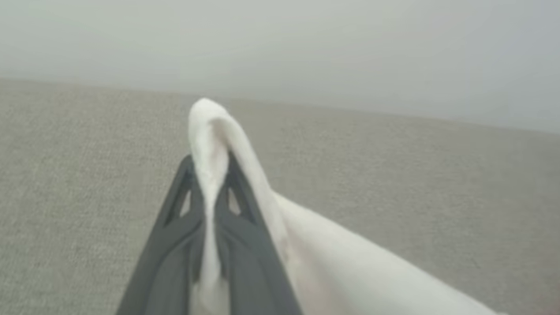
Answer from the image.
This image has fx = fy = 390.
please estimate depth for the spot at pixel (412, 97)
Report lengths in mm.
636 mm
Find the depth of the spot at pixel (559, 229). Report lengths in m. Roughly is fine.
0.33 m
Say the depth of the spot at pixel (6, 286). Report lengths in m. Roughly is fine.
0.19 m
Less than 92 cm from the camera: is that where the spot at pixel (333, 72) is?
yes
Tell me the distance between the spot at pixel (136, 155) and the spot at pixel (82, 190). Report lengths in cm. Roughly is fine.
5 cm
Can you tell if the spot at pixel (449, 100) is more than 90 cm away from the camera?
no
